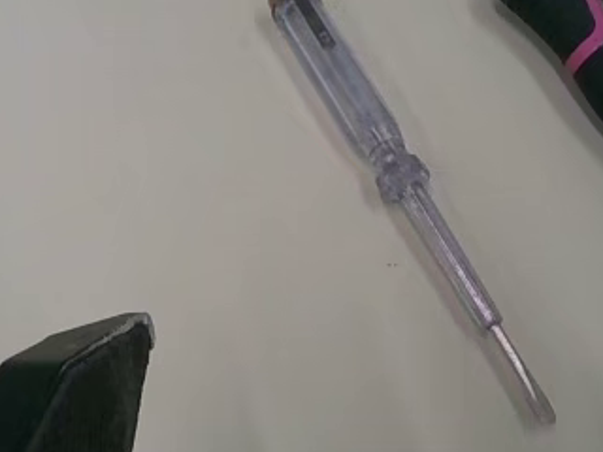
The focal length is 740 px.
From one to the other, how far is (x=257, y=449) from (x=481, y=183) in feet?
0.285

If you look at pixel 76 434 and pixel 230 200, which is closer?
pixel 76 434

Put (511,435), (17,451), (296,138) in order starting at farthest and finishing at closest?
(296,138), (511,435), (17,451)

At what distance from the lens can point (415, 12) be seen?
0.212 m

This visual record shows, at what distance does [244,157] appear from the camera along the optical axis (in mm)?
191

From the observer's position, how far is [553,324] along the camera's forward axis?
0.169 metres

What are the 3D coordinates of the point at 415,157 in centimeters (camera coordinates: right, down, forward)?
(2.9, -1.7, 18.4)

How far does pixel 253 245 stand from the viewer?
18.0 cm

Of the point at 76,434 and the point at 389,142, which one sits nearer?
the point at 76,434

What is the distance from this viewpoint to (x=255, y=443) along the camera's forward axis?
159mm

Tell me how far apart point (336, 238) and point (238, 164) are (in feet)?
0.105

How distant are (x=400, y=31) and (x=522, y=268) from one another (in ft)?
0.251

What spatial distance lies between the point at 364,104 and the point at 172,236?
5.8 centimetres

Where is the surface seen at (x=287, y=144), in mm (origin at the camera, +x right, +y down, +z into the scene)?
(-3, -21, 193)

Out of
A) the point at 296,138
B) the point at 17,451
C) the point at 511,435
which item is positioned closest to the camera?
the point at 17,451

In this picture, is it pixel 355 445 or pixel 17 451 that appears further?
pixel 355 445

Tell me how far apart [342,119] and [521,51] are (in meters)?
0.056

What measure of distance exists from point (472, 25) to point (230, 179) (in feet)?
0.276

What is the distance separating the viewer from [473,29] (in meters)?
0.212

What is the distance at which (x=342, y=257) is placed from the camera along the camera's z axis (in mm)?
178

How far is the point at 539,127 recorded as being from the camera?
0.196 m

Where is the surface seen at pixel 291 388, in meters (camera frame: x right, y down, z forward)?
(-0.002, 0.036, 0.165)

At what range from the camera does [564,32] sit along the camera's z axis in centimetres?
18.7
